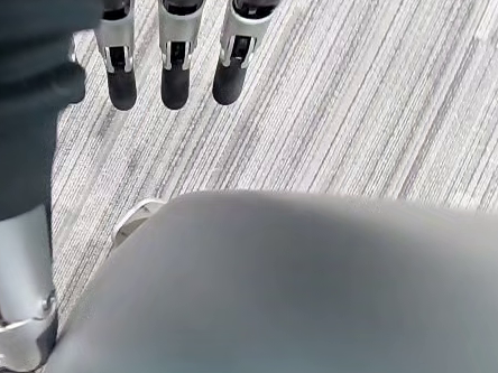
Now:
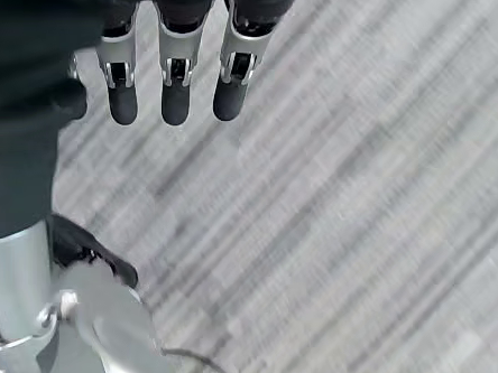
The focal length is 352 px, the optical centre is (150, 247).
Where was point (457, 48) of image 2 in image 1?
out of view
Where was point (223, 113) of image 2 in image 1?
on the gripper
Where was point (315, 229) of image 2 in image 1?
[269, 123]
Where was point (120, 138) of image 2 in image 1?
hidden
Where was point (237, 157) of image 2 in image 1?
hidden
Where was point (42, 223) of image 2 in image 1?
on the gripper
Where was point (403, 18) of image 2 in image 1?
out of view
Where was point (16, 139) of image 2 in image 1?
on the gripper
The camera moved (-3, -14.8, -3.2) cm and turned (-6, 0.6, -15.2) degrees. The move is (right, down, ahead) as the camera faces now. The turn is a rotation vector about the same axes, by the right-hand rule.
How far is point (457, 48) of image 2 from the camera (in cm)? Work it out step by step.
In image 1: out of view, so can't triangulate
Depth ≈ 51.6 cm
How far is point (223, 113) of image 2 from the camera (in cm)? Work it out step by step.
In image 1: it moves with the camera, so can't triangulate
Depth ≈ 15.3 cm
